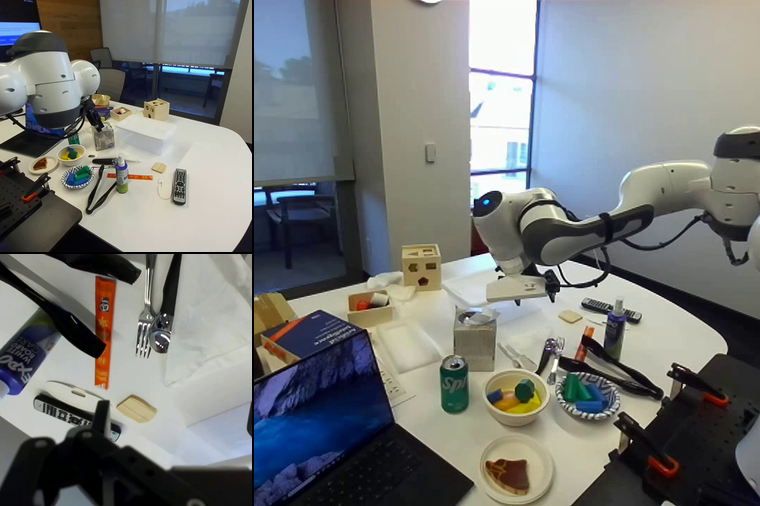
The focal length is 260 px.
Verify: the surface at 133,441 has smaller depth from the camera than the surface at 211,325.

No

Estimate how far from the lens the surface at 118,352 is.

The depth is 15.9 in.

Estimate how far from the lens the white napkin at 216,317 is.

12.2 in or so.

